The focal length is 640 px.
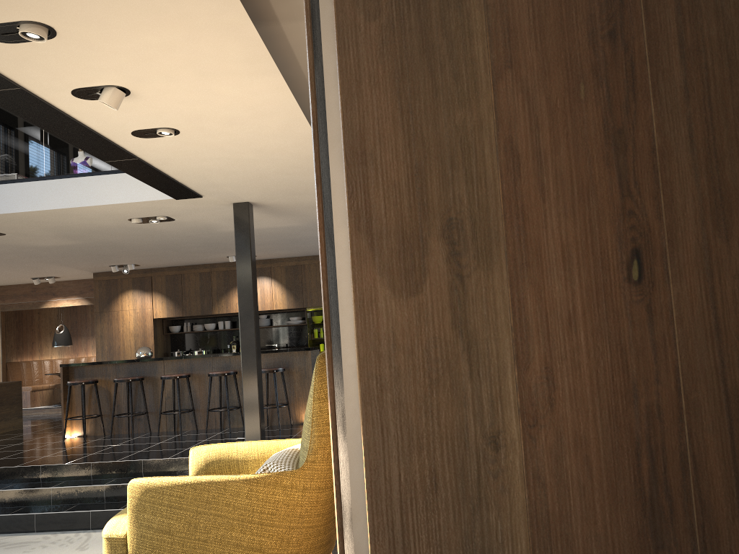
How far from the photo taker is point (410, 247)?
1251mm

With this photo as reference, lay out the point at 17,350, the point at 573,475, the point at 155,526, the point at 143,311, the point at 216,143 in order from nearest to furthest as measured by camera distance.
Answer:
1. the point at 573,475
2. the point at 155,526
3. the point at 216,143
4. the point at 143,311
5. the point at 17,350

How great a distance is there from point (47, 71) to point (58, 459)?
16.7 ft

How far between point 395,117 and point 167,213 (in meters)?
6.55

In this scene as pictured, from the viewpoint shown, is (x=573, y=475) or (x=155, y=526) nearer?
(x=573, y=475)

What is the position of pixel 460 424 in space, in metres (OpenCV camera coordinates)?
(0.17, 0.26, 1.22)

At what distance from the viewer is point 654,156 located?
4.01ft

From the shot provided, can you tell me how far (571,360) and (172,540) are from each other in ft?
5.68

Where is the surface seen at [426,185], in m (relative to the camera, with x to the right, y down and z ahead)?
(0.11, -0.20, 1.26)

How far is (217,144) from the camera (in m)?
4.95

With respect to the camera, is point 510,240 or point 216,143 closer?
point 510,240

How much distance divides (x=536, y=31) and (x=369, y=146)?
0.40m

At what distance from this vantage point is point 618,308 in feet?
3.96

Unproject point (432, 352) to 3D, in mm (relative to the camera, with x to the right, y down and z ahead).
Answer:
(122, 128, 1232)

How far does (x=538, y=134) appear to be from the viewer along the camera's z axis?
124 centimetres

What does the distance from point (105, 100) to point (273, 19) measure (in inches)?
43.0

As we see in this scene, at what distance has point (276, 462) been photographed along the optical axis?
100 inches

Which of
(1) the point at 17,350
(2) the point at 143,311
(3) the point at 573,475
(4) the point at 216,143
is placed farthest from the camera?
(1) the point at 17,350

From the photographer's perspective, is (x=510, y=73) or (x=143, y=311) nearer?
(x=510, y=73)

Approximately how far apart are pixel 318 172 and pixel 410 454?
23.0 inches

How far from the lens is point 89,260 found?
10.6m

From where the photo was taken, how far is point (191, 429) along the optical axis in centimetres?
891

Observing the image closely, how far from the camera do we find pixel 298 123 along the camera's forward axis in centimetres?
460
